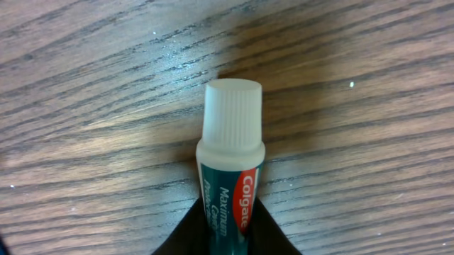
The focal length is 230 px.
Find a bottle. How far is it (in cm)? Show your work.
Position in the image: (230, 146)
Edges: (198, 166), (262, 166)
Span in the image = 262 − 198 = 64 px
True span ≈ 1.9 cm
Distance from the camera = focal length × true span / span in the image = 230 × 1.9 / 64 = 6.8 cm
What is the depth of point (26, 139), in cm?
8.7
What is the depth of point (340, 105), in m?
0.08
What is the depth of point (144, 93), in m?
0.08
